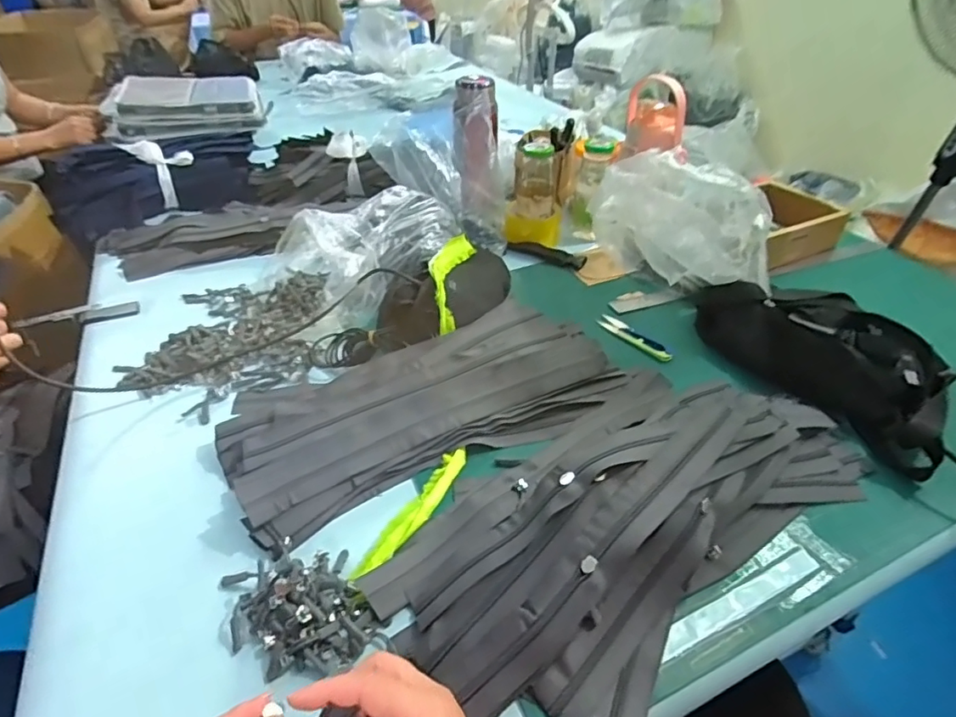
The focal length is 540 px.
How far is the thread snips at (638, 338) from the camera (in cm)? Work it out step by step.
Edges: (600, 317), (671, 360)
Physical size ≈ 11.4 cm
Size in pixels = √((671 − 600)² + (360 − 317)²) = 83 px
Depth = focal length × physical size / size in pixels = 540 × 11.4 / 83 = 74.2 cm
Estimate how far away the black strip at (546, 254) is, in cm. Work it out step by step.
Edges: (507, 243), (584, 265)
Physical size ≈ 13.5 cm
Size in pixels = √((584 − 507)² + (265 − 243)²) = 80 px
Depth = focal length × physical size / size in pixels = 540 × 13.5 / 80 = 91.1 cm
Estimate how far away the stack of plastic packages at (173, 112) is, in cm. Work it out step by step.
Edges: (99, 109), (268, 109)
Physical size ≈ 39.5 cm
Size in pixels = 268 − 99 = 169 px
Depth = focal length × physical size / size in pixels = 540 × 39.5 / 169 = 126.2 cm
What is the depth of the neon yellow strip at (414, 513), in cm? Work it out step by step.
Edges: (465, 447), (355, 580)
Physical size ≈ 16.4 cm
Size in pixels = √((465 − 355)² + (580 − 447)²) = 173 px
Depth = focal length × physical size / size in pixels = 540 × 16.4 / 173 = 51.2 cm
